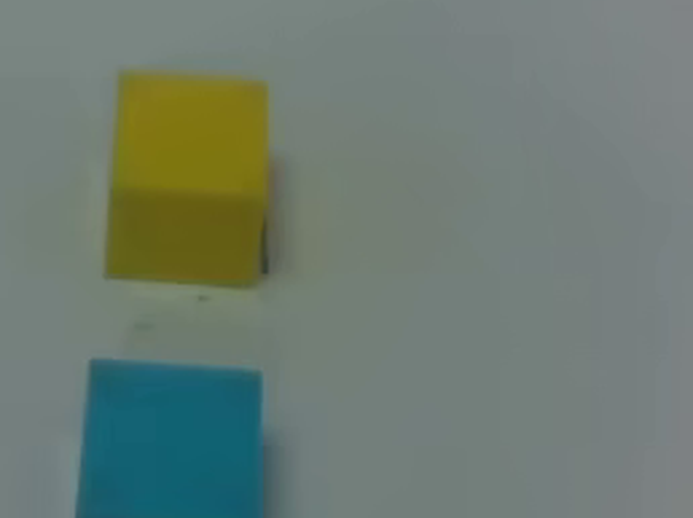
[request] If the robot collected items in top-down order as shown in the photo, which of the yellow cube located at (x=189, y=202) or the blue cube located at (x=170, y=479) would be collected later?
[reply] the blue cube
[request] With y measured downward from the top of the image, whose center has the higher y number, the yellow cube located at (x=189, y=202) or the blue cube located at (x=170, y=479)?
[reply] the blue cube
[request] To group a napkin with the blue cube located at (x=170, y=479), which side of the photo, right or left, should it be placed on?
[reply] left
